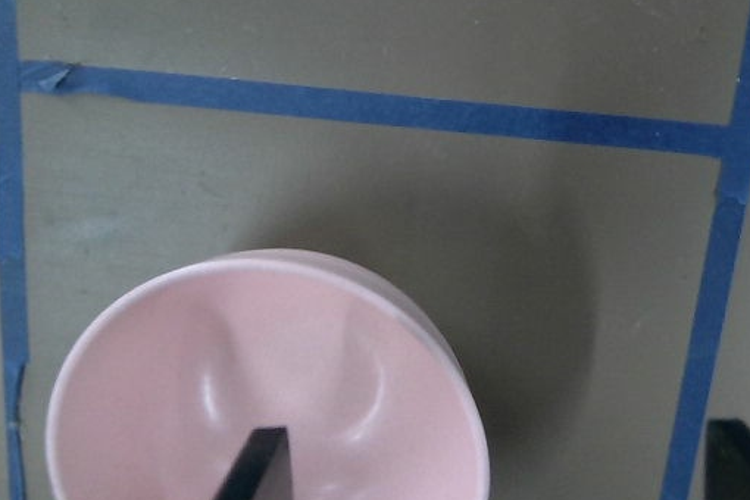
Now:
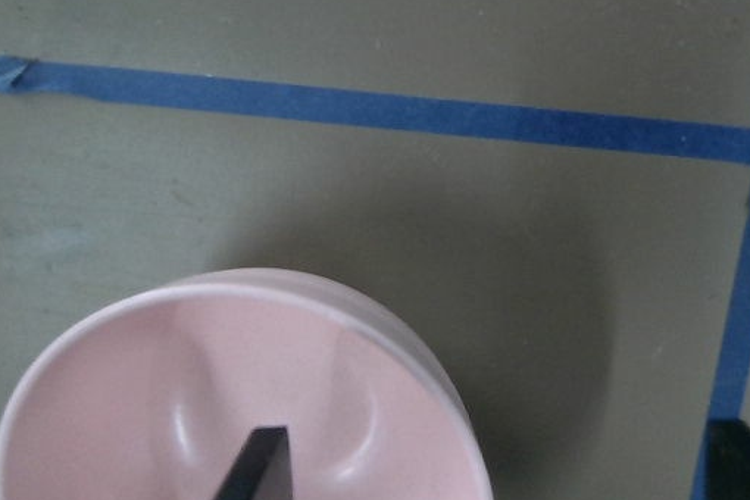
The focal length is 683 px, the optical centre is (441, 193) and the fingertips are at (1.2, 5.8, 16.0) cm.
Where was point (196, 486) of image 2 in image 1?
[221, 449]
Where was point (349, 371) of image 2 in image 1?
[359, 344]
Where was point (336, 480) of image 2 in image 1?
[346, 444]
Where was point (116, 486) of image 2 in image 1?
[150, 448]
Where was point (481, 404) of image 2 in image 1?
[478, 371]
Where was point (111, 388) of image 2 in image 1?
[146, 360]
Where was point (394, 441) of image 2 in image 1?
[400, 409]
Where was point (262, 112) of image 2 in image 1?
[281, 111]
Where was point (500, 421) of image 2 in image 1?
[495, 388]
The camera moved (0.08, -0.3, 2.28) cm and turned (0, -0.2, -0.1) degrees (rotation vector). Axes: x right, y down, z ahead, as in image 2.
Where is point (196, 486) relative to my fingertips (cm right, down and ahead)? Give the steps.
Match in image 1: (221, 449)
Lens distortion: small
With the camera's turn undone = (221, 449) rotated by (0, 0.2, 0.1) degrees = (223, 448)
Disparity in y = 448 - 486 = -38 px
Pixels from centre = 448 - 193 = 255 px
Depth = (focal length * move down - pixels from centre * move ahead) / disparity = (683 * (-0.3) - 255 * 2.28) / (-38) = (-204.9 - 581.4) / (-38) = -786.3 / (-38) = 20.7 cm
Right of the camera = (x - centre x) * depth / focal length = (196 - 441) * 20.7 / 683 = -7.4 cm
Down from the camera = (y - centre y) * depth / focal length = (486 - 193) * 20.7 / 683 = 8.9 cm
Offset = (right, down, depth) - fingertips = (-7.4, 8.9, 20.7) - (1.2, 5.8, 16.0) = (-8.6, 3.1, 4.7) cm
Would the fingertips close on that exact spot? no
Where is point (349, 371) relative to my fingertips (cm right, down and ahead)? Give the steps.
Match in image 1: (359, 344)
Lens distortion: small
With the camera's turn undone = (359, 344) rotated by (0, 0.2, 0.1) degrees = (361, 344)
Disparity in y = 344 - 371 = -27 px
Pixels from centre = 344 - 193 = 151 px
Depth = (focal length * move down - pixels from centre * move ahead) / disparity = (683 * (-0.3) - 151 * 2.28) / (-27) = (-204.9 - 344.28) / (-27) = -549.18 / (-27) = 20.3 cm
Right of the camera = (x - centre x) * depth / focal length = (349 - 441) * 20.3 / 683 = -2.7 cm
Down from the camera = (y - centre y) * depth / focal length = (371 - 193) * 20.3 / 683 = 5.3 cm
Offset = (right, down, depth) - fingertips = (-2.7, 5.3, 20.3) - (1.2, 5.8, 16.0) = (-3.9, -0.5, 4.3) cm
Would the fingertips close on that exact spot? no
